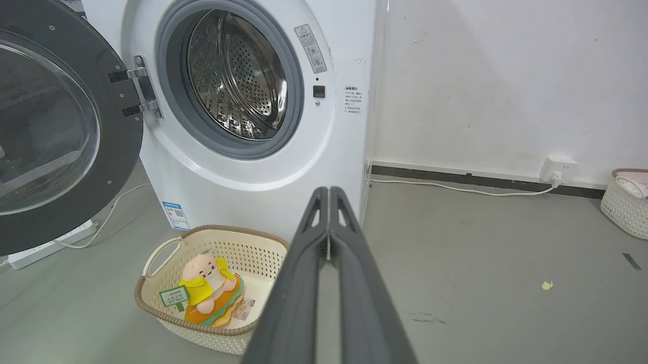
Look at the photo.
Estimate the distance from the camera to the surface at (205, 33). In centimetres, please. Just the number. 54.1
How long would a straight line from the surface at (455, 34) to the plush toy seen at (207, 283) be, in centimetres? Just the number. 99.3
Need depth of the plush toy seen at (207, 283) from the camera. In centimetres, please. Just the number. 52.5
Tell me how far into the scene the surface at (560, 122) sits, measured from the camera. In centimetres, please. Just the number. 82.5
Find how much deeper the surface at (67, 239) is than the surface at (368, 70) in this image. In centimetres, please. Just the number. 37.5
